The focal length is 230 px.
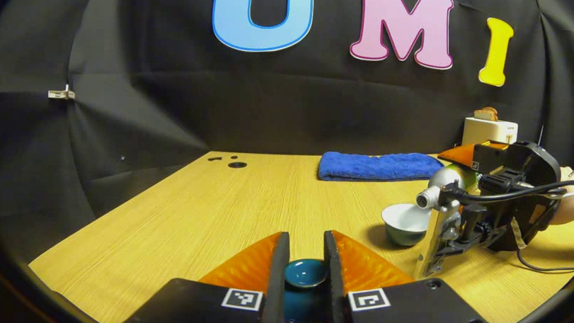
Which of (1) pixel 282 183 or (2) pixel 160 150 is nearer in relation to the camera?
(1) pixel 282 183

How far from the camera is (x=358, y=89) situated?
1.964 ft

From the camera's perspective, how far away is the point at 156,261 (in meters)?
0.220

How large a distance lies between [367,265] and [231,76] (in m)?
0.625

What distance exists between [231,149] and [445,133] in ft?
2.488

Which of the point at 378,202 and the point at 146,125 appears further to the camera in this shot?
the point at 146,125

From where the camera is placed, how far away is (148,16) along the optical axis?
461mm

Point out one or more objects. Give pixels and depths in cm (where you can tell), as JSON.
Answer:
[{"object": "folded blue towel", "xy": [375, 166], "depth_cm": 56.0}, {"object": "open teacup", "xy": [403, 222], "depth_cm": 28.2}, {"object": "dark teal teacup lid", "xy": [306, 274], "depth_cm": 11.5}, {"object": "black cable", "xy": [545, 270]}, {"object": "small white box", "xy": [488, 130], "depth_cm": 52.5}, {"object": "wooden table", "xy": [194, 224], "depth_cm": 31.7}]

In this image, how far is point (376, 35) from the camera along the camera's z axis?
50.7cm

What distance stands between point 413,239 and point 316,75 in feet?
1.727

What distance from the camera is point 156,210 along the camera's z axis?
1.109 feet

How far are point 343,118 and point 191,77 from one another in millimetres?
482

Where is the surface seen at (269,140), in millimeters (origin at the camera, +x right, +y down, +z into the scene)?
(-56, -73, 697)

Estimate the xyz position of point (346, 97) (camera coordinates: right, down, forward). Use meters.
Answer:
(0.174, -0.211, 0.613)

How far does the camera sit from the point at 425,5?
17.19 inches

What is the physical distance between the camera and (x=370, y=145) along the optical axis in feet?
2.250

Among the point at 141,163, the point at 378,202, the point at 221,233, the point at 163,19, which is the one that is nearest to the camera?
the point at 221,233

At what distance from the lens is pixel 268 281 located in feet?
0.302
